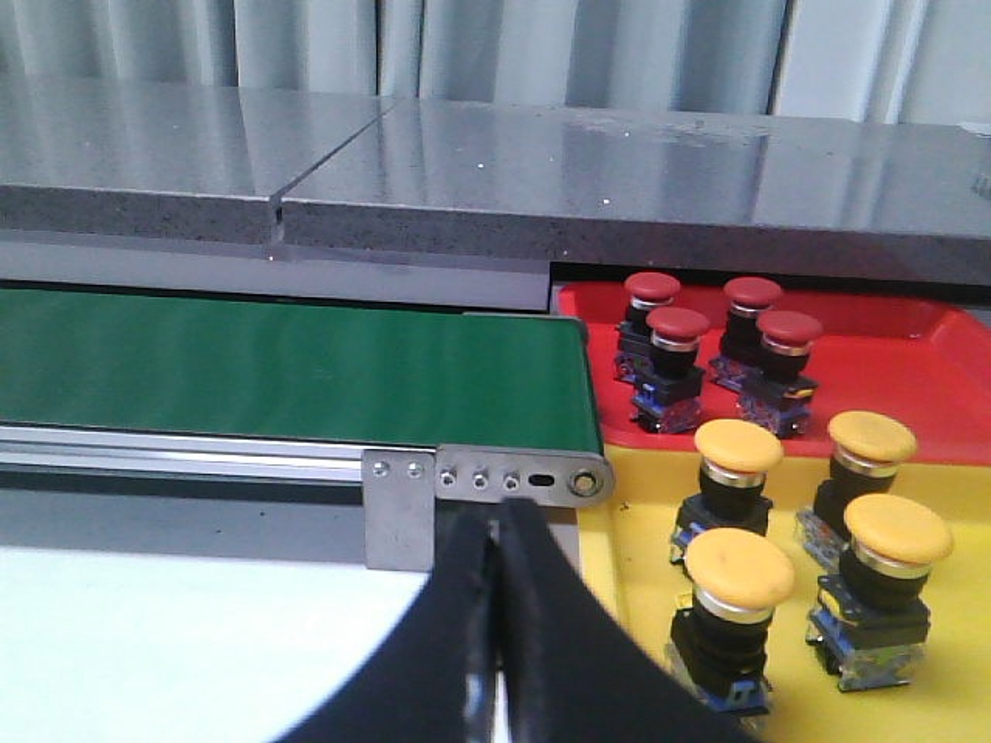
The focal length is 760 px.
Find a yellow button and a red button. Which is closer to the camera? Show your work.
Yellow button: pixel (734, 564), depth ≈ 27.4 cm
Red button: pixel (648, 285), depth ≈ 51.7 cm
Depths: 27.4 < 51.7
Closer: yellow button
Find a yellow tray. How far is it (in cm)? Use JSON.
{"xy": [627, 571], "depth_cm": 37.6}
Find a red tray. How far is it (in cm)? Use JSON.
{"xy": [906, 359], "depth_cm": 60.1}
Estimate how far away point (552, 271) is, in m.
0.654
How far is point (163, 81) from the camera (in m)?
1.234
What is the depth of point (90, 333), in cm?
43.6
